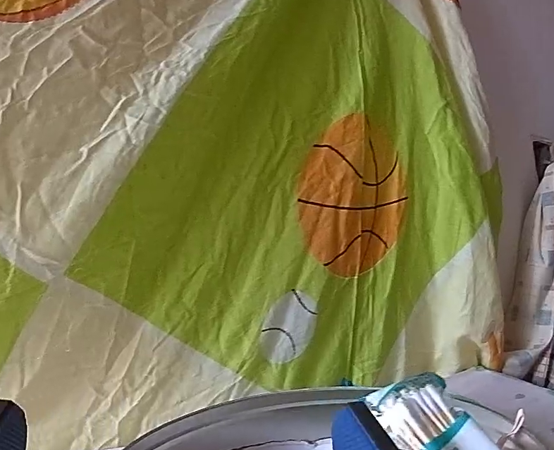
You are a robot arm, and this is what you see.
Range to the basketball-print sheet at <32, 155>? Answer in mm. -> 307
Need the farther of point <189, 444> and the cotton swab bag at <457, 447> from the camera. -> point <189, 444>
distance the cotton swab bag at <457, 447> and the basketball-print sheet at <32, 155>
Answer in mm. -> 365
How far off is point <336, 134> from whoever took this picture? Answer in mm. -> 433
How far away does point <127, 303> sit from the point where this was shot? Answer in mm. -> 360
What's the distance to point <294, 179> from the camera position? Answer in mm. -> 423
